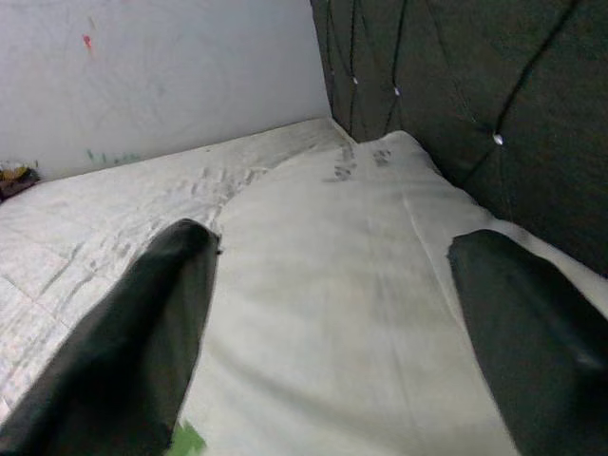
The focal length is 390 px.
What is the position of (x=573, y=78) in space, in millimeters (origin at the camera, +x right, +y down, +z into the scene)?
(178, -96, 257)

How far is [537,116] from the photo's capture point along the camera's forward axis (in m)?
0.300

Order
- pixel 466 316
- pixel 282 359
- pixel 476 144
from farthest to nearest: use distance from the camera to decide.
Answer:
1. pixel 476 144
2. pixel 282 359
3. pixel 466 316

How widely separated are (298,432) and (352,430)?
2.6 cm

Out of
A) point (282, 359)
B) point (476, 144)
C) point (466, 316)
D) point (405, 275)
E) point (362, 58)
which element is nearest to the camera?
point (466, 316)

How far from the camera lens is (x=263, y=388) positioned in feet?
0.667

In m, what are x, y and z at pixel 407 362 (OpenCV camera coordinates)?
(0.050, 0.067, 0.188)

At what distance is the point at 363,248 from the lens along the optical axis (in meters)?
0.286

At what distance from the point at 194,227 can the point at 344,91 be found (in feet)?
2.949

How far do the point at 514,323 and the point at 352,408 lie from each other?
0.419 feet

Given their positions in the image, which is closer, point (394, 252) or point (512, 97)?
point (394, 252)

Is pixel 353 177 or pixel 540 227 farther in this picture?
pixel 353 177

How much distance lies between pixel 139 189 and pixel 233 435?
102.6 centimetres

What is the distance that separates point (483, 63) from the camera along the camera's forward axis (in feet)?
1.154

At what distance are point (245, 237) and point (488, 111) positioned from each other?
0.830 feet

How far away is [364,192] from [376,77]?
0.373m

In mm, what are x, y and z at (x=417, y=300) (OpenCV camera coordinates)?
(65, 43, 221)

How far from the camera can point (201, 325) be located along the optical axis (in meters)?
0.090

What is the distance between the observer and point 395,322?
21.1 cm

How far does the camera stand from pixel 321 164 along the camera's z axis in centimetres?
46.6

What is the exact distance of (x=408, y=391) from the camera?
0.576 feet

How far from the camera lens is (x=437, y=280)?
23.4cm

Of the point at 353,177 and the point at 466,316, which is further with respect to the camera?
the point at 353,177
